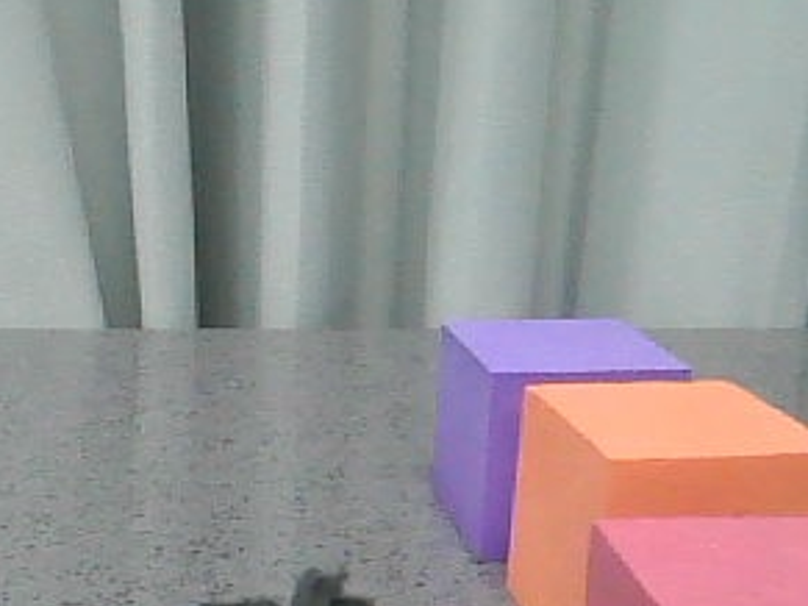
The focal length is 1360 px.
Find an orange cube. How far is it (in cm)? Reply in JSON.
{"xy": [606, 448], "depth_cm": 32.4}
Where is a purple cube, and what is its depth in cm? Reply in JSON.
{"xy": [490, 359], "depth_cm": 40.4}
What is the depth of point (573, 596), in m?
0.340
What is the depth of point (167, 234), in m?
0.645
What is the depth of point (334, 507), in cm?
44.5
